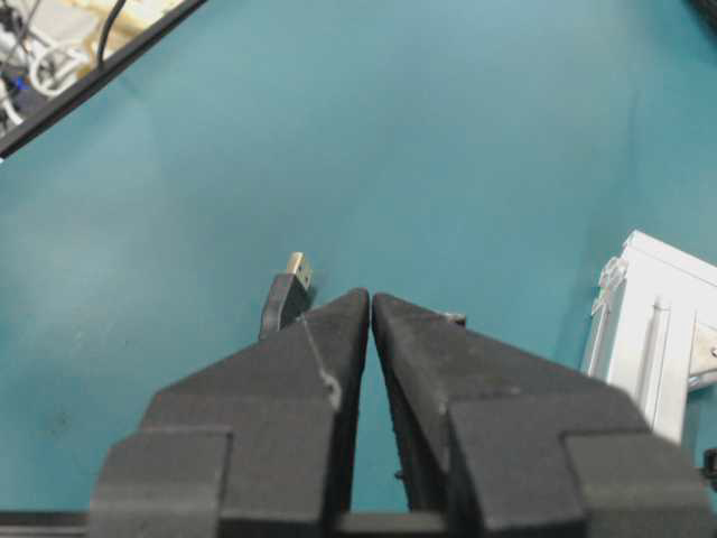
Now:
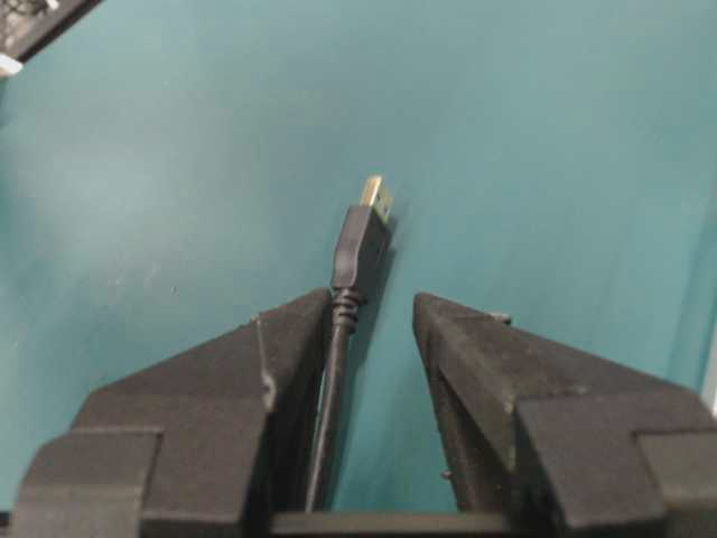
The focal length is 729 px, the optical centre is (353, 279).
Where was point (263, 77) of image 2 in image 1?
[227, 196]
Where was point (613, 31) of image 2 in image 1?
[513, 166]
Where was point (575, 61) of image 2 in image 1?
[482, 188]
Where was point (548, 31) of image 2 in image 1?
[461, 165]
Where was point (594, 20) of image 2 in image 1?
[498, 157]
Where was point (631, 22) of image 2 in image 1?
[528, 159]
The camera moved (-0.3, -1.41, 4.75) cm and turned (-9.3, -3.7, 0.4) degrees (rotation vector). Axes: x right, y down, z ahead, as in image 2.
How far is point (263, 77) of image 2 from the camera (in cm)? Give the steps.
Match in image 1: (227, 196)
Lens distortion: small
With the camera's turn undone = (227, 196) rotated by (9.3, 3.7, -0.4) degrees = (271, 75)
Shift in x = 271 - 263 = 8 px, too small to triangulate
Estimated depth ~ 24.8 cm
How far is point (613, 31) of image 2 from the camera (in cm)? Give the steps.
Match in image 1: (513, 166)
Lens distortion: small
With the camera's turn undone = (513, 166) rotated by (9.3, 3.7, -0.4) degrees = (569, 36)
Shift in x = 569 - 613 = -44 px
Pixels from centre = 569 - 353 = 216 px
Depth = (focal length * move right - pixels from centre * move ahead) / shift = (729 * (-0.3) - 216 * 4.75) / (-44) = (-218.7 - 1026) / (-44) = -1244.7 / (-44) = 28.3 cm
